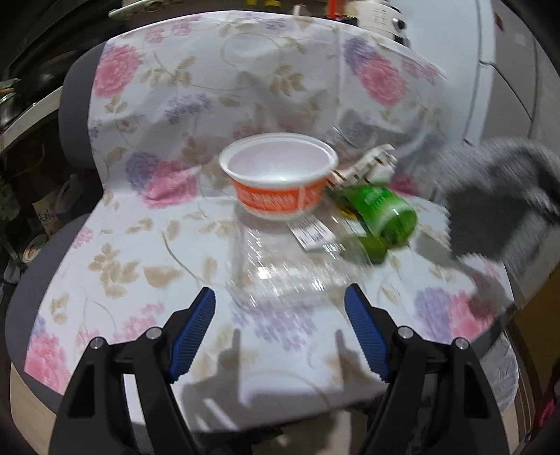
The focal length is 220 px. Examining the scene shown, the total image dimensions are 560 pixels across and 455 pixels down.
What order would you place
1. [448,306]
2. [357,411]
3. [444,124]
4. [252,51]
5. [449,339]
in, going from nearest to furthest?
[357,411] < [449,339] < [448,306] < [252,51] < [444,124]

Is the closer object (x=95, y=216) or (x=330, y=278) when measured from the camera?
(x=330, y=278)

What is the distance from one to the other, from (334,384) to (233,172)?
23.4 centimetres

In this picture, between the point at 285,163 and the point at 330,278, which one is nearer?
the point at 330,278

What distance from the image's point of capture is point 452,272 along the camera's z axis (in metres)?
0.232

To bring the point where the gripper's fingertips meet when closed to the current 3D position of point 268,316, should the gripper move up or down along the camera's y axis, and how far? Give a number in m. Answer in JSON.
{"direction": "down", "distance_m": 0.033}

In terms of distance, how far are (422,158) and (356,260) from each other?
34.6cm

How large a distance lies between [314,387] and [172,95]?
40.1 centimetres

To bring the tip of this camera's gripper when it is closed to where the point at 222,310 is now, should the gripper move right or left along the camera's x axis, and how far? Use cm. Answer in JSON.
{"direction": "left", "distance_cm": 5.0}

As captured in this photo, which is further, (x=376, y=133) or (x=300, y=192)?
(x=376, y=133)

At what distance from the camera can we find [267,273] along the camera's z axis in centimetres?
21.3

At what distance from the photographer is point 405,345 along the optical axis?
0.063 m

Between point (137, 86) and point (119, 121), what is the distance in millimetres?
67

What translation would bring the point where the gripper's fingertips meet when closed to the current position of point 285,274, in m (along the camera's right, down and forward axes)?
(0.006, 0.003, 0.083)

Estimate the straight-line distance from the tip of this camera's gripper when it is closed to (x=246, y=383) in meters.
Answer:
0.077

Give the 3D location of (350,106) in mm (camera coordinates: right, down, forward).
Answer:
(126, -230, 318)

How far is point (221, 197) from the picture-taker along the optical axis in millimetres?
352

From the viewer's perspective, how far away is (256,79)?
264 mm

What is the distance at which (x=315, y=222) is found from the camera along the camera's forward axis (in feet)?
0.876

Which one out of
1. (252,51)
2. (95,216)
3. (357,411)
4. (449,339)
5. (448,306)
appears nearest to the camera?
(357,411)

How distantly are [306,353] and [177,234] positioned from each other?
0.700 feet

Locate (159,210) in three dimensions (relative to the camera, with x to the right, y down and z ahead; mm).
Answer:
(-197, -43, 314)

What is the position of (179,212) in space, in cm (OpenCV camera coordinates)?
(-15.5, -3.7, 30.7)

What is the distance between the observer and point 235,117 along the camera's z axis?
29.4 cm

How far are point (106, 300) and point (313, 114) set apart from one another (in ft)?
1.300

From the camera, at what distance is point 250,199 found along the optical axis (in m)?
0.247

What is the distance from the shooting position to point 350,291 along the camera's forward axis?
4.39 inches
